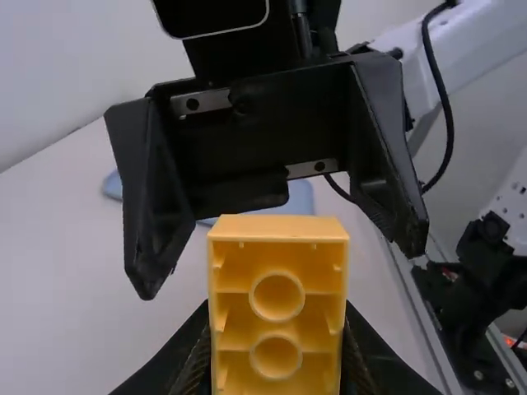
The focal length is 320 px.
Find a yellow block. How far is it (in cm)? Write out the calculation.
Position in the image: (278, 267)
Edges: (209, 304), (345, 304)
Size in pixels = 345 − 209 = 136 px
Physical size ≈ 3.1 cm
Depth = focal length × physical size / size in pixels = 320 × 3.1 / 136 = 7.3 cm
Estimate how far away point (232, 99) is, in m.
0.144
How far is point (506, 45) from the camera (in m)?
0.229
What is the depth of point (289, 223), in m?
0.080
